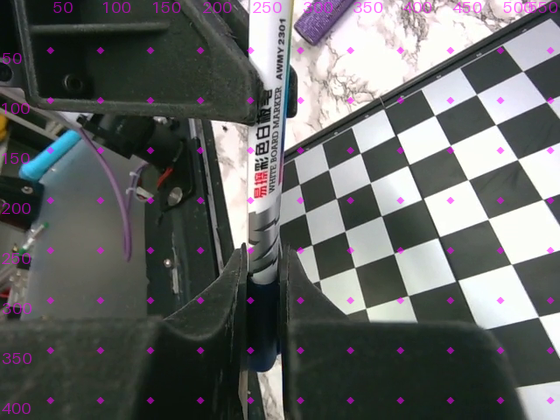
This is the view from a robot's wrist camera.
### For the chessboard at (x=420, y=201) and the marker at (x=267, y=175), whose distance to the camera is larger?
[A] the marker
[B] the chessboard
B

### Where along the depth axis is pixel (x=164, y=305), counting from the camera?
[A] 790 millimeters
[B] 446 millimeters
B

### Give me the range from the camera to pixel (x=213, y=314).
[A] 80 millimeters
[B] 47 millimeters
A

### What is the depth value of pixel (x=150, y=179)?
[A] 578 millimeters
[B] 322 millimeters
A

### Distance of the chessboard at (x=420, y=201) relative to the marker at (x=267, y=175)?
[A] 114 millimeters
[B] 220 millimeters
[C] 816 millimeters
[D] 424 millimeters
B

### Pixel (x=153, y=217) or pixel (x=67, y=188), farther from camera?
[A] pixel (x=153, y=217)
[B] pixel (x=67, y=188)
B

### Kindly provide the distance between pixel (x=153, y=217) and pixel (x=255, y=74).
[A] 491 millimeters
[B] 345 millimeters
A

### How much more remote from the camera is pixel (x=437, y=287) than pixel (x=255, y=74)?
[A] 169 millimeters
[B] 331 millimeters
A

